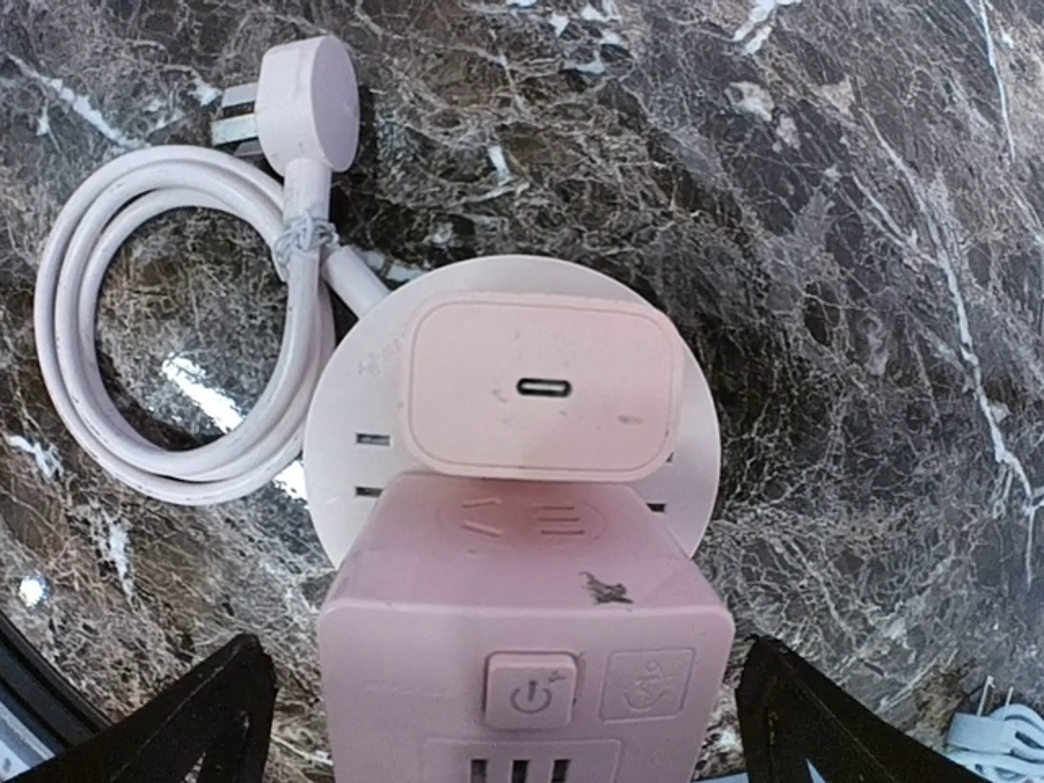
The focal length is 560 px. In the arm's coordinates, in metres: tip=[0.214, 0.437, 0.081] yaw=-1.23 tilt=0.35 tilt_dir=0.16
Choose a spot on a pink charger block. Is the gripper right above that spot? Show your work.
Pink charger block: at (524, 632)
Going straight down, the gripper lands at: (509, 676)
Gap right in the picture ≈ 0.001 m
Gap up in the picture ≈ 0.023 m
Picture right, in the arm's axes = (cos(yaw), sin(yaw)) = (cos(-1.23), sin(-1.23)) = (0.334, -0.942)
Picture up, in the arm's axes = (-sin(yaw), cos(yaw)) = (0.942, 0.334)
Move = gap right × picture right + gap up × picture up = 0.001 × (0.334, -0.942) + 0.023 × (0.942, 0.334) = (0.022, 0.007) m
New position = tip + move = (0.214, 0.437) + (0.022, 0.007) = (0.236, 0.444) m
Length of the move = √(0.022² + 0.007²) = 0.023 m
Lined up (within 0.02 m)? 0.023 ≥ 0.02, so no
